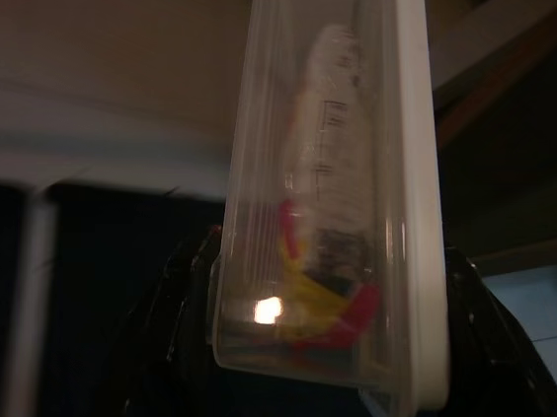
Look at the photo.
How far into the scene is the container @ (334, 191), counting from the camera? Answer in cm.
About 10.2 centimeters.
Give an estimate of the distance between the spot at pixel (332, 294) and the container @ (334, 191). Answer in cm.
About 2.7 centimeters.
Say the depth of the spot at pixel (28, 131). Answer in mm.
About 832 millimeters.
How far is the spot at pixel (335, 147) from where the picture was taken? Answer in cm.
About 10.9 centimeters.
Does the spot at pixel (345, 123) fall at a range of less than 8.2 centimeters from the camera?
No.
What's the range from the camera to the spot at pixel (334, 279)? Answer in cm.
About 9.1 centimeters.
